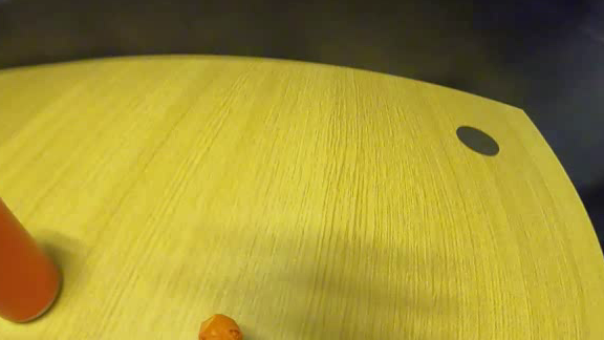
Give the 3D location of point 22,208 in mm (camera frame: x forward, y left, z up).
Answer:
(208, 232, -29)

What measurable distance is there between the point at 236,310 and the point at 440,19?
0.44 m

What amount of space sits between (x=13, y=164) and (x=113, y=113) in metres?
0.13

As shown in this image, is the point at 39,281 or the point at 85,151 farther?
the point at 85,151

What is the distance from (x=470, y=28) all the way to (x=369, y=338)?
0.43 metres

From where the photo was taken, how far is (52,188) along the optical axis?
0.753 feet

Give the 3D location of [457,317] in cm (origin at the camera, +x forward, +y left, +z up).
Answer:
(19.0, -11.2, -10.4)

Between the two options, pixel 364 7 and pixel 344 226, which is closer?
pixel 344 226

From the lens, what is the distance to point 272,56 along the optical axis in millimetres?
463

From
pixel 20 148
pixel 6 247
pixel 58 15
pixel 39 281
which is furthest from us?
pixel 58 15

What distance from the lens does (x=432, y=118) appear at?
15.30 inches

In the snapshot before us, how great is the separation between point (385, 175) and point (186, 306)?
7.95 inches

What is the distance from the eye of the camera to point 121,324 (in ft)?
0.50

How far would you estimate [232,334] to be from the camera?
0.432ft

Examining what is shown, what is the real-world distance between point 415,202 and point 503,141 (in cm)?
21.6

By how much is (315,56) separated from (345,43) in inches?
1.98

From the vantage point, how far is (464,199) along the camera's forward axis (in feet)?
0.92

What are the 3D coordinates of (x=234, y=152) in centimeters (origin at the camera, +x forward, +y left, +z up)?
(28.8, 5.8, 1.8)

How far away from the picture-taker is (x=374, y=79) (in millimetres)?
454

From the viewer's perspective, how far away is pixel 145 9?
388 mm

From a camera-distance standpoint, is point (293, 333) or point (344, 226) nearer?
point (293, 333)

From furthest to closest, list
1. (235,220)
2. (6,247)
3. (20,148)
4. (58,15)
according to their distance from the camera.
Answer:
(58,15) > (20,148) > (235,220) > (6,247)

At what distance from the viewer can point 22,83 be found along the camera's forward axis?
401 mm
